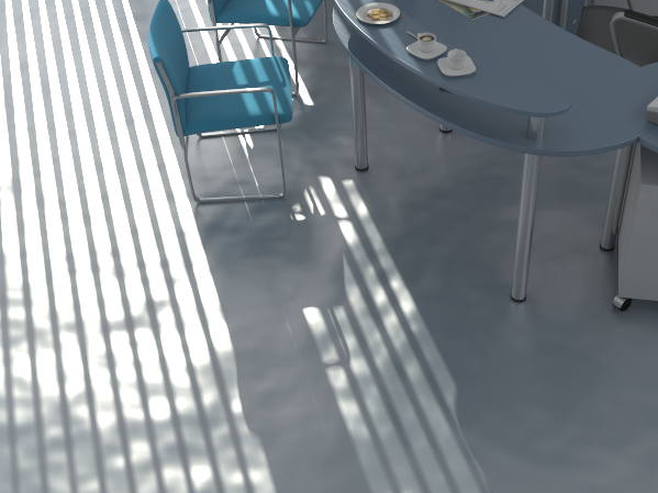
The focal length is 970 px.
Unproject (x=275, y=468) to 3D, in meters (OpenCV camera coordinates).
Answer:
(-0.18, 0.73, 3.20)

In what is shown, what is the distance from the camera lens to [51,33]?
17.9 feet

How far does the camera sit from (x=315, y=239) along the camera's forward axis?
405 centimetres

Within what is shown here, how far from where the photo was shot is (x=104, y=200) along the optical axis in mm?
4335

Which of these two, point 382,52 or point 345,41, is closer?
point 382,52

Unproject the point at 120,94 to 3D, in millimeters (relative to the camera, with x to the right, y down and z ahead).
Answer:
(-1024, -745, 4966)

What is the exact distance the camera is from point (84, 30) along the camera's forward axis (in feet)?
18.0

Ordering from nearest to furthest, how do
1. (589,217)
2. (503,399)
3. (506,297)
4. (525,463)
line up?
(525,463) < (503,399) < (506,297) < (589,217)

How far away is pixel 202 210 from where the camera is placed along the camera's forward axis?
4245 mm

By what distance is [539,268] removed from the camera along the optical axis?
384cm

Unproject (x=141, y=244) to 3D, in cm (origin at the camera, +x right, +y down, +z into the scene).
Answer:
(-77, -1, 410)

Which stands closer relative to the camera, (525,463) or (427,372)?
(525,463)

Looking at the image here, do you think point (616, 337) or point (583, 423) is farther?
point (616, 337)

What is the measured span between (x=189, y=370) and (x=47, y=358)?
1.74ft

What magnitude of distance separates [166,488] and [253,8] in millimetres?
2466

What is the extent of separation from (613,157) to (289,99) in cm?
149

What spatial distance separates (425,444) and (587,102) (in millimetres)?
1305

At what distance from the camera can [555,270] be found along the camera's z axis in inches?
151

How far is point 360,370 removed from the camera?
3.50 m

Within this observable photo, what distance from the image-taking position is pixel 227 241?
161 inches

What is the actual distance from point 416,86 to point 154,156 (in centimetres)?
155

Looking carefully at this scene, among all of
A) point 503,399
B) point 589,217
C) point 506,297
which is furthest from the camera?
point 589,217

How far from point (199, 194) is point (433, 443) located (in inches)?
65.9
